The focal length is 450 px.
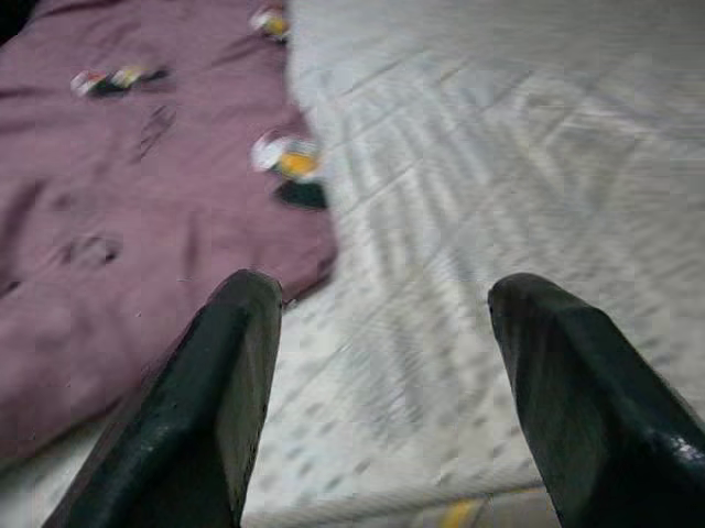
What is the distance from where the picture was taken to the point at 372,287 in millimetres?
354

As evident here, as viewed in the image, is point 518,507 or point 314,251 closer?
point 518,507

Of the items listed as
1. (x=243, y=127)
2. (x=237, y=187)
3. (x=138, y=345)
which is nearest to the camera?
(x=138, y=345)

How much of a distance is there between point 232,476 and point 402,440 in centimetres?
21.4

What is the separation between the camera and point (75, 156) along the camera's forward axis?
45.9 centimetres

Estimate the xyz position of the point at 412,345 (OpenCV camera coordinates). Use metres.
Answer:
(0.041, 0.060, 0.311)

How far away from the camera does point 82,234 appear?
0.309 m

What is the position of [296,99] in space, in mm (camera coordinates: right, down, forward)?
(-79, -221, 621)

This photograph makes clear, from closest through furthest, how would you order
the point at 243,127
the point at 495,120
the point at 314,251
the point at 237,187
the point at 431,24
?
the point at 314,251 < the point at 237,187 < the point at 243,127 < the point at 495,120 < the point at 431,24

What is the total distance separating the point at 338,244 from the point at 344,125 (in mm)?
228

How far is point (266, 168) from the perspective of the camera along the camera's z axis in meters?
0.444

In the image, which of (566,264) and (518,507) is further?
(566,264)

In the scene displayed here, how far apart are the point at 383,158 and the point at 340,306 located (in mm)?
224

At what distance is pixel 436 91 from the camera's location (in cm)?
63.6

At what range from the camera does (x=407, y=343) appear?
31.3 cm

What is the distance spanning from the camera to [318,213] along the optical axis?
40.7 centimetres

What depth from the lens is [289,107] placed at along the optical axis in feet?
1.739

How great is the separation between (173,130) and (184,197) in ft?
0.408

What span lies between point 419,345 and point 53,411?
21.9 centimetres

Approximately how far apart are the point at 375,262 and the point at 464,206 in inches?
4.69

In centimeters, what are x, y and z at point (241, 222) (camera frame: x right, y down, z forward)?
(-9.4, -3.0, 37.6)

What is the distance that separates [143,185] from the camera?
0.425 m
